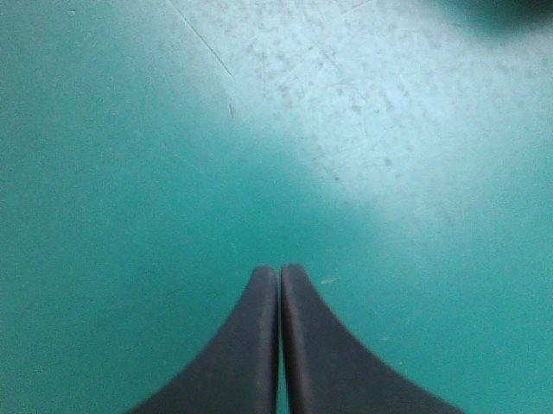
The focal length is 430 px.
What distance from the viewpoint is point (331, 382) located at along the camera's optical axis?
0.07 m

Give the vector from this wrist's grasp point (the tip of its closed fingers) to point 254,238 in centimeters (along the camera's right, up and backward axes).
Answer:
(-1.1, 0.5, -9.5)

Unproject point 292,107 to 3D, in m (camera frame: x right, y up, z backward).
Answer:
(0.009, 0.038, -0.208)

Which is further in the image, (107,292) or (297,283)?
(107,292)

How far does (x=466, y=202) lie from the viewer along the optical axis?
209 millimetres

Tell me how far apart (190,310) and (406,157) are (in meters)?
0.13

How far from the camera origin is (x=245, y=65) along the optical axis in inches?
8.13

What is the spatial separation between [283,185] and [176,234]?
6.0cm

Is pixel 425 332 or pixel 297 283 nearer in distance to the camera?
pixel 297 283

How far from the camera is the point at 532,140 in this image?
0.20m

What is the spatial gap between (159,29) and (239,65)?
4.2cm

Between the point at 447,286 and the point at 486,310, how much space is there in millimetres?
23

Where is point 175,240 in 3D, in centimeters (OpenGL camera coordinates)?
(-4.9, -2.8, -21.7)

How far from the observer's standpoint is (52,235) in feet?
0.72

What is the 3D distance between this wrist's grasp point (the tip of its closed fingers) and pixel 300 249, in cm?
9.6

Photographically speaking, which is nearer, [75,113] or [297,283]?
[297,283]

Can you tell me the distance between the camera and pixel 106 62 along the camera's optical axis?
0.21 metres

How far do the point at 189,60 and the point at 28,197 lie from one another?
10.7 centimetres

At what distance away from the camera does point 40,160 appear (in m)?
0.21

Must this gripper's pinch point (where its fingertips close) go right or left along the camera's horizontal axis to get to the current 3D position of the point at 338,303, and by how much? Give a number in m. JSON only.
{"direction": "right", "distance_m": 0.031}

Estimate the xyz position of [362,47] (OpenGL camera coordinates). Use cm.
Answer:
(4.2, 6.6, -20.3)

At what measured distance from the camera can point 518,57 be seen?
0.20 meters

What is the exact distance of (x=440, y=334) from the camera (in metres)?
0.22

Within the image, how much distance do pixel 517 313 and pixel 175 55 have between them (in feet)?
0.69

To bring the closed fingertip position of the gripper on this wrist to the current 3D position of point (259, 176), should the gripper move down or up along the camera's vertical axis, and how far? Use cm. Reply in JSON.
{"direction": "up", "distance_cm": 3.6}
